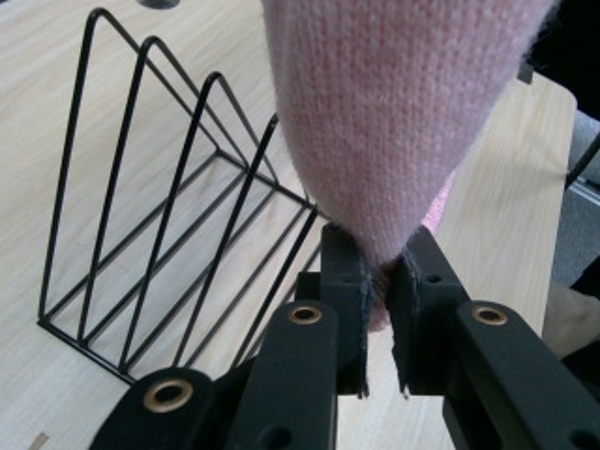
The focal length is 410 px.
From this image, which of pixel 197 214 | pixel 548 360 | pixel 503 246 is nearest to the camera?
pixel 548 360

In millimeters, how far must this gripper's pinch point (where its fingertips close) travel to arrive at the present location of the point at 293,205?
256

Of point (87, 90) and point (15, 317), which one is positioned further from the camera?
point (87, 90)

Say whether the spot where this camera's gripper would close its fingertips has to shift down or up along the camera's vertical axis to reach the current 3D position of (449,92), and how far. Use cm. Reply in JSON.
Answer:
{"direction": "up", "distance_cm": 2.9}

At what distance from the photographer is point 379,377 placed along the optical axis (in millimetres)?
298

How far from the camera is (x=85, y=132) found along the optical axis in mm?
368

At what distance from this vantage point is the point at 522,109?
0.511m

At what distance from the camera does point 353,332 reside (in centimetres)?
8.1

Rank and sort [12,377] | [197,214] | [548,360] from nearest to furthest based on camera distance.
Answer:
[548,360] < [12,377] < [197,214]

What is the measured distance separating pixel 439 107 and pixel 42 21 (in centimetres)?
49.1

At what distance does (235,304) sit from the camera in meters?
0.308

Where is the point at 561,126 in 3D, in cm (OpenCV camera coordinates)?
(34.7, -13.1, 50.9)

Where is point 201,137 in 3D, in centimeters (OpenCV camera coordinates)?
(-9.0, -8.1, 38.7)

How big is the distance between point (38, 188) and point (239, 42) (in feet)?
0.863

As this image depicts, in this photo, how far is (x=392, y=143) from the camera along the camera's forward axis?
0.237ft

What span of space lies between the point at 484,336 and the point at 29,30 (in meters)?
0.502

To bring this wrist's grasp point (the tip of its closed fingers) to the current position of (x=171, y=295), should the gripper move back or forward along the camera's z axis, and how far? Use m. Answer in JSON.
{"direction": "forward", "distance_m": 0.193}

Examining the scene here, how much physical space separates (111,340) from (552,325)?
470 millimetres

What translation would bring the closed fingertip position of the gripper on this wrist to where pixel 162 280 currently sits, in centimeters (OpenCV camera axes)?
(-12.1, 3.3, 19.8)

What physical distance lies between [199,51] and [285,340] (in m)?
0.448

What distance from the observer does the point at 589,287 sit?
61.8 cm

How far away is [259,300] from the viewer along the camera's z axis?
1.031 ft

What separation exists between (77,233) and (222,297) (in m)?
0.118

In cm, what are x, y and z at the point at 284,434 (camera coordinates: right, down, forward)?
(-0.2, 2.6, 5.0)

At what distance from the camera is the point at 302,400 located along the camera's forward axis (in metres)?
0.054

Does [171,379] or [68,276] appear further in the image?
[68,276]
